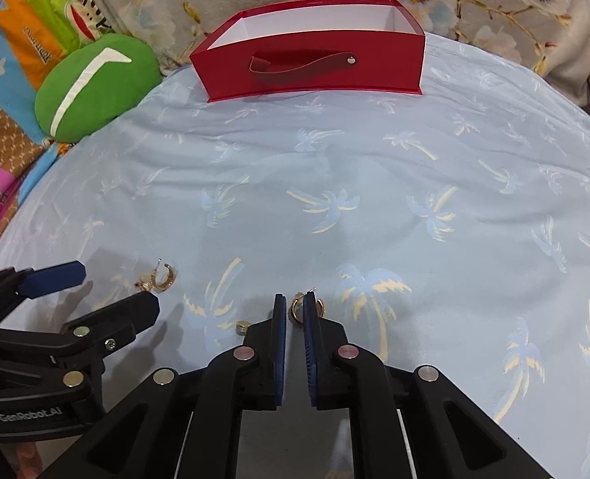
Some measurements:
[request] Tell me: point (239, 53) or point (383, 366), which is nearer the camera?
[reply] point (383, 366)
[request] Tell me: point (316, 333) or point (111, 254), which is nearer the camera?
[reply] point (316, 333)
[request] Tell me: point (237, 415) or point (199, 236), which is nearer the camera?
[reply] point (237, 415)
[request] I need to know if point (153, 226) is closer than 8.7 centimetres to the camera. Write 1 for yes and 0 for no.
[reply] 0
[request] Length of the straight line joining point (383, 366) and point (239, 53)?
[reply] 37.5 centimetres
